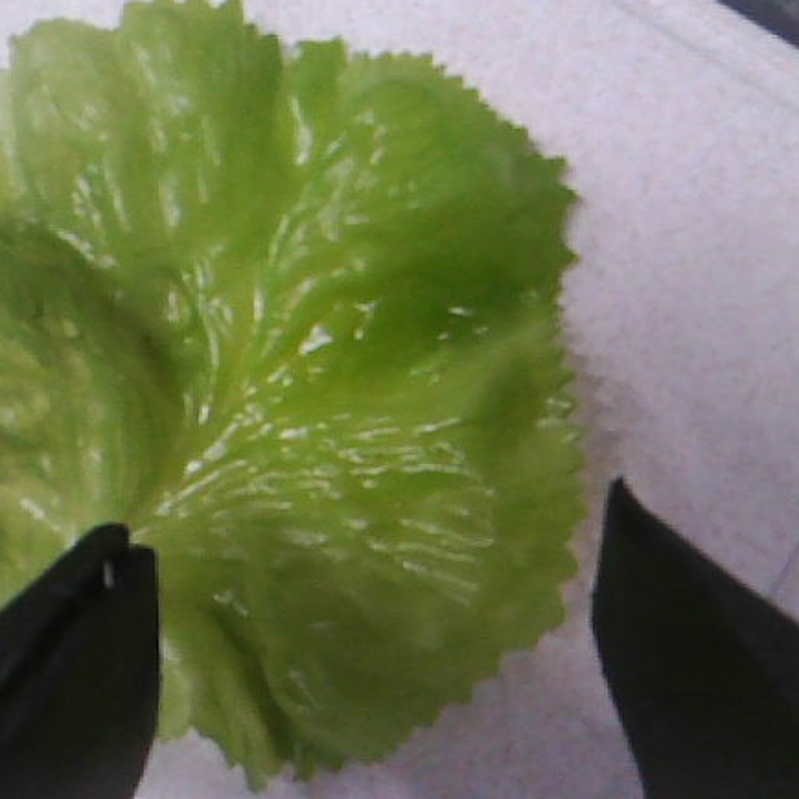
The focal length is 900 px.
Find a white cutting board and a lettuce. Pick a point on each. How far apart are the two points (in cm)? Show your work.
White cutting board: at (757, 293), depth ≈ 16.1 cm
Lettuce: at (231, 312), depth ≈ 15.2 cm
Offset in the image plane ≈ 9.2 cm
Depth offset = 16.1 − 15.2 = 0.9 cm
Straight-line distance = √(offset in the image plane² + depth offset²) = √(9.2² + 0.9²) = 9.2 cm
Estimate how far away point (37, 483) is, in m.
0.139
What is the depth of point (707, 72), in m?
0.168
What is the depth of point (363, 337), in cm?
15.0
